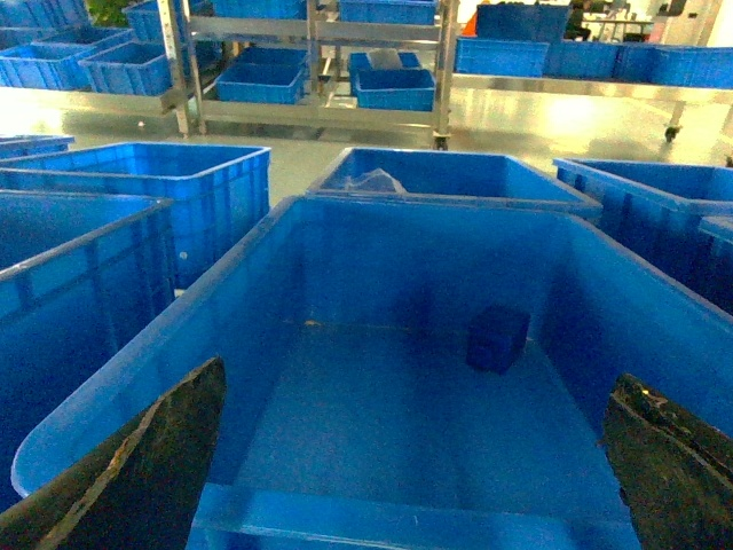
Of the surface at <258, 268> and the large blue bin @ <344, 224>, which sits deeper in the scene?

large blue bin @ <344, 224>

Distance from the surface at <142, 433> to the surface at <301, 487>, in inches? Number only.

12.1

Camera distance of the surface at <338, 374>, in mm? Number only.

481

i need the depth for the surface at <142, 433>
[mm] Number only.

74

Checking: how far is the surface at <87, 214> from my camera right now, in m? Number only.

0.499

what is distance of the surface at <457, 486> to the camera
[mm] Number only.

361

